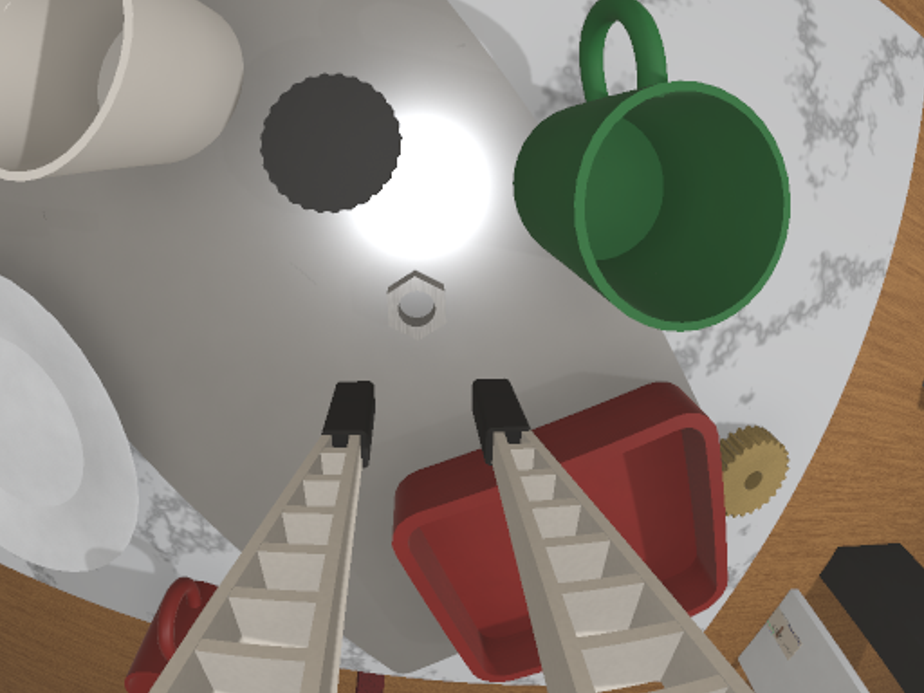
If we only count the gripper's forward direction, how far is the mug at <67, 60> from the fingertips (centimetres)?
Still 9.6cm.
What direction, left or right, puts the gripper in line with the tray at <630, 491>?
My answer: right.
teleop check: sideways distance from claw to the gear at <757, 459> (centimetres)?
That's 19.7cm to the right.
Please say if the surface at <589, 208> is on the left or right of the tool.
Pretty sure it's right.
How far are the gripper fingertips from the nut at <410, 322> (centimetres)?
12.1cm.
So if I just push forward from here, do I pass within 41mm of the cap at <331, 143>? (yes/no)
No.
